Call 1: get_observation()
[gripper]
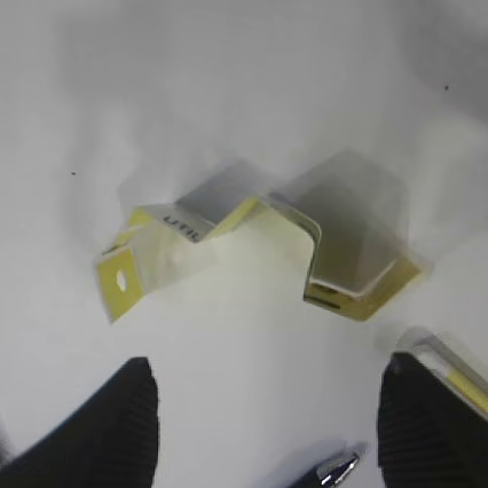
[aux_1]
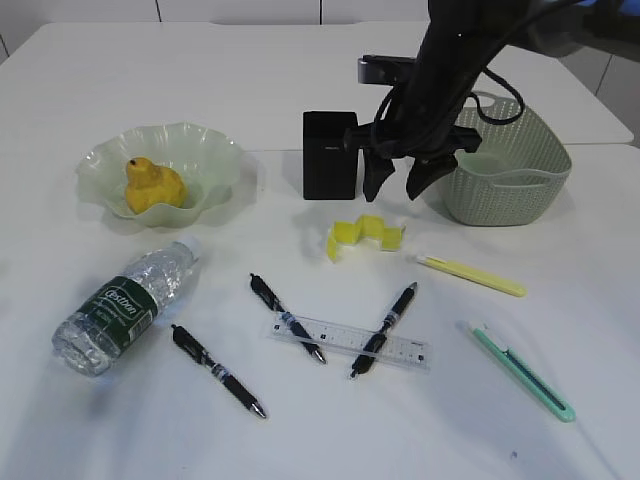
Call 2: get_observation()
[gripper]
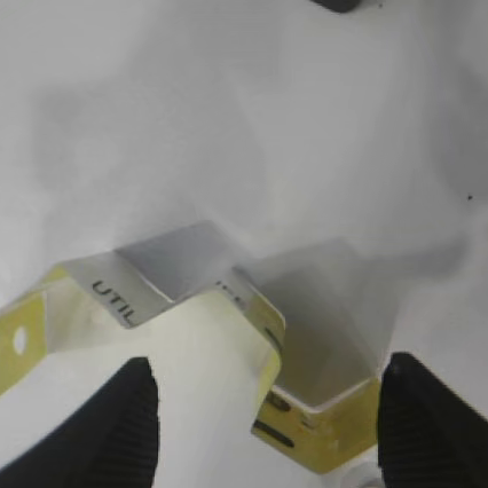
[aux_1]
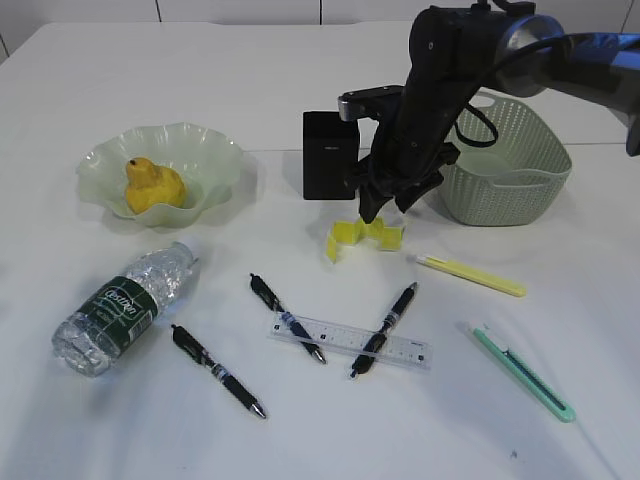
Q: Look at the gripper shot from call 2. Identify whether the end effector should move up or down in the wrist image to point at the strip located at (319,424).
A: Down
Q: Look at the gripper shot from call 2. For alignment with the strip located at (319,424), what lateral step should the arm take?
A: Right 1.6 centimeters
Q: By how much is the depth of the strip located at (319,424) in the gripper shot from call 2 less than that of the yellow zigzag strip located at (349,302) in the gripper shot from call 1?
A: 3.0 centimeters
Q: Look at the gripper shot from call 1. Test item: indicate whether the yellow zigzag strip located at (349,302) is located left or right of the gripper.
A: Right
